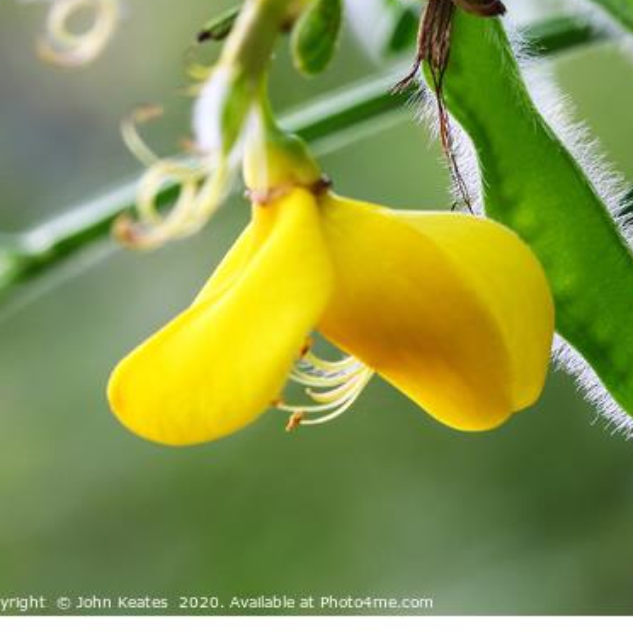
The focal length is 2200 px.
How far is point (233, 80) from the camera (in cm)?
13.9
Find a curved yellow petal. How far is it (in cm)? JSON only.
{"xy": [230, 332], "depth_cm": 14.4}
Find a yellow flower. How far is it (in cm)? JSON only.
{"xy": [363, 305], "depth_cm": 15.1}
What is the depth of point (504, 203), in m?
0.161
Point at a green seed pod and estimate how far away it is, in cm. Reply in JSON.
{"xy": [594, 261], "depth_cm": 16.1}
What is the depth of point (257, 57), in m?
0.140
